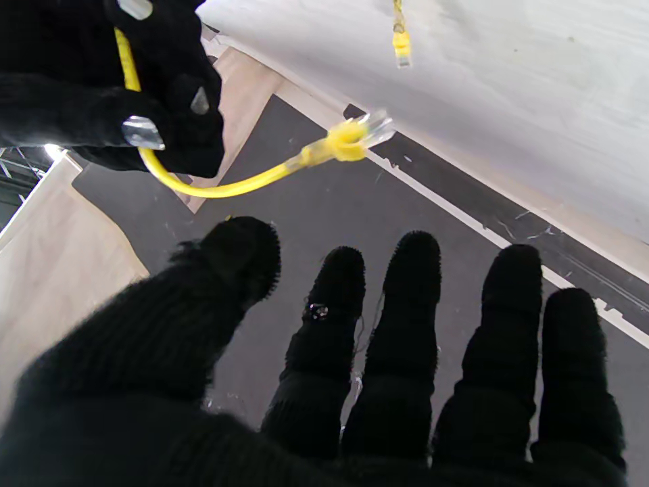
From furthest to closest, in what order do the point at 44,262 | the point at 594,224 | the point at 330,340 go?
the point at 44,262 → the point at 594,224 → the point at 330,340

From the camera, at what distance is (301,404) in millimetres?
111

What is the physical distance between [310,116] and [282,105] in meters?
0.074

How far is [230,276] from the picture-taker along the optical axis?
74 mm

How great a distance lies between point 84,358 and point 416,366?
0.086 metres

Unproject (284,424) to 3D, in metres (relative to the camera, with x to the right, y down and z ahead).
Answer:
(-0.011, 0.052, 0.107)

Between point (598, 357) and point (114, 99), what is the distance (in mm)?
186

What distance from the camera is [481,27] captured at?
225mm

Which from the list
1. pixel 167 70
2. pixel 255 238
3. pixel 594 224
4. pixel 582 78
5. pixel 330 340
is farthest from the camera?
pixel 594 224

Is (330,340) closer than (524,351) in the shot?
No

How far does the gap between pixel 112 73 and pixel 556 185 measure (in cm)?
38.5

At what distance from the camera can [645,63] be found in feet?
0.545

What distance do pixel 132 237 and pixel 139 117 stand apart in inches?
27.47

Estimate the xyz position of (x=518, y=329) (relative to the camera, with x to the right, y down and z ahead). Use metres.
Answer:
(0.058, 0.026, 0.105)

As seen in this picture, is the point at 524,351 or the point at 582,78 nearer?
the point at 524,351

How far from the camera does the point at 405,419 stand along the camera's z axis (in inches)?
3.98

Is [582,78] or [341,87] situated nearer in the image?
[582,78]

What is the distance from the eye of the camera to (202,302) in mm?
68

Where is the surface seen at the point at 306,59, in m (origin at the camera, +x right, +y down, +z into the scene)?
(-0.023, -0.255, 0.517)

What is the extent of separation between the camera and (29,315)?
2.732 ft

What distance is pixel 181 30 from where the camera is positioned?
158 mm

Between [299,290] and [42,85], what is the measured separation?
474mm

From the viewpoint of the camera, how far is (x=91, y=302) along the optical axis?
0.752m
